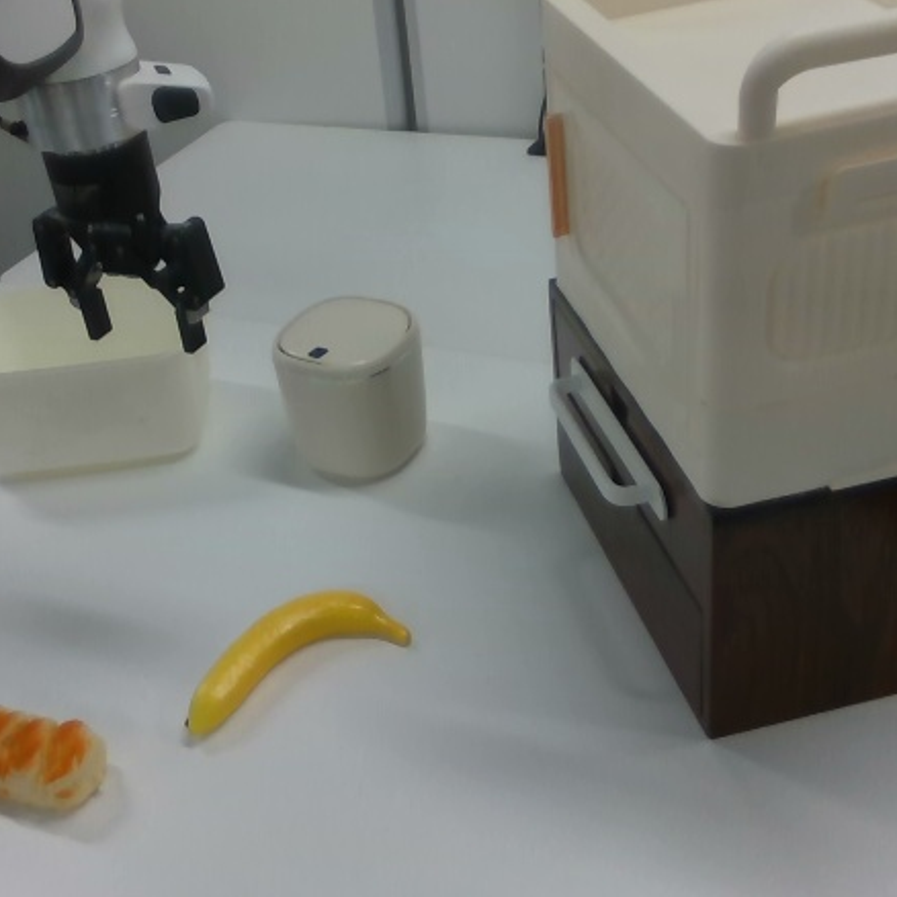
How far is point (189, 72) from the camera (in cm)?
87.4
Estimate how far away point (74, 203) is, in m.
0.873
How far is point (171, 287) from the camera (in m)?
0.908
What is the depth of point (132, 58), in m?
0.848
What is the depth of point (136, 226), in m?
0.894
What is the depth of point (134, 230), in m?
0.897
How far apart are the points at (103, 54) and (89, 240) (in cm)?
14.5
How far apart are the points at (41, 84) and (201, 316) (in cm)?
20.3
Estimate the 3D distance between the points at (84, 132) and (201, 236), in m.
0.111
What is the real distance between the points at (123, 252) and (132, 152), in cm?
7.5
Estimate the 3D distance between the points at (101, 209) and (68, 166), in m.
0.036
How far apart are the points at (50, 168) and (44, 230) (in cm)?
7.9
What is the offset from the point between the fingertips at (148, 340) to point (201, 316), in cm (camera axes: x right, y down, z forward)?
4.6, -1.6, -3.6
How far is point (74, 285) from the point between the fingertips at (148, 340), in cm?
7.0
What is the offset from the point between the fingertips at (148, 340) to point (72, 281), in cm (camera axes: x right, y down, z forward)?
-5.6, -4.5, -1.4
